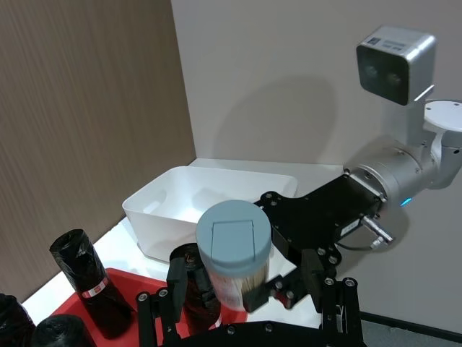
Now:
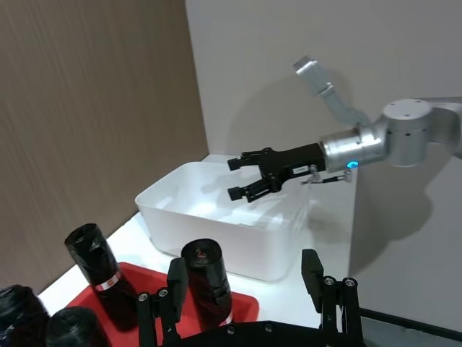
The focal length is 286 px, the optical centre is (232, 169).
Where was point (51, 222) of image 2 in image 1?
[35, 228]
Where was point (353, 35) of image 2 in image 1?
[337, 42]
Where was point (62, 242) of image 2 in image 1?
[47, 249]
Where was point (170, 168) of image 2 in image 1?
[158, 173]
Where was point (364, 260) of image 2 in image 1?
[350, 262]
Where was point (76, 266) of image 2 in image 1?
[61, 273]
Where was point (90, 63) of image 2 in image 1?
[76, 67]
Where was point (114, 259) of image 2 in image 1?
[101, 265]
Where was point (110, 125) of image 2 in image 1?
[96, 130]
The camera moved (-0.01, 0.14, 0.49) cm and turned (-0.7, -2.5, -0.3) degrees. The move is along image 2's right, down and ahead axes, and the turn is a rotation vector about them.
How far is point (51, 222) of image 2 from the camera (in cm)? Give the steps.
In image 1: (35, 228)
Lens distortion: small
Without the rotation = (35, 228) rotated by (0.7, 2.5, 0.3) degrees = (53, 222)
Disparity in x = 53 - 51 = 2 px, too small to triangulate
Estimated depth ≈ 50.9 cm
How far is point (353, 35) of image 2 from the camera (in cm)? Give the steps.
In image 1: (337, 42)
Lens distortion: small
Without the rotation = (337, 42) rotated by (0.7, 2.5, 0.3) degrees = (353, 36)
Disparity in y = 36 - 35 = 1 px, too small to triangulate
Estimated depth ≈ 68.5 cm
